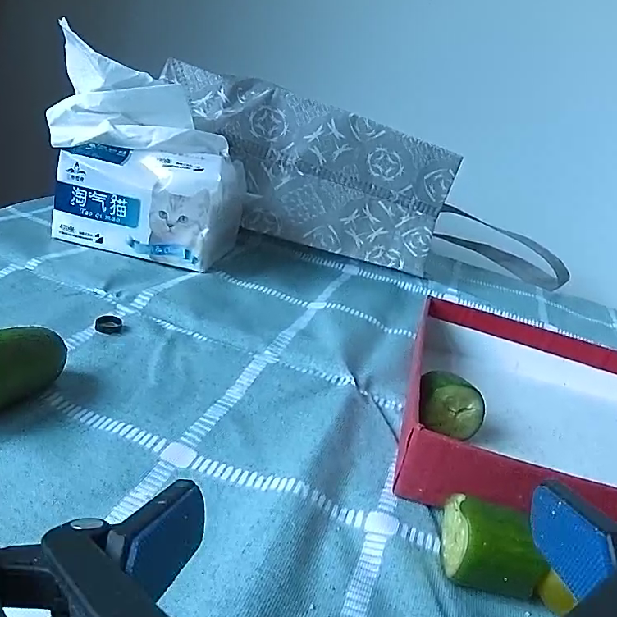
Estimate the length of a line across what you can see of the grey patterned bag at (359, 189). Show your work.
Real size ~ 12.0 cm
Edge pixels: (337, 253), (383, 126)
Size in the image = sqrt((383 - 337)**2 + (253 - 126)**2) = 135 px
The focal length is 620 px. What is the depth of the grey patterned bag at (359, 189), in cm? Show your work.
Distance = focal length * real size / size in the image = 620 * 12.0 / 135 = 55.1 cm
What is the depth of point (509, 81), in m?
0.76
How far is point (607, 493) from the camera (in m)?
0.23
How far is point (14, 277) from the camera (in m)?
0.34
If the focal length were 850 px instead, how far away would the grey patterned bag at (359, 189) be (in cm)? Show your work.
Distance = focal length * real size / size in the image = 850 * 12.0 / 135 = 75.6 cm
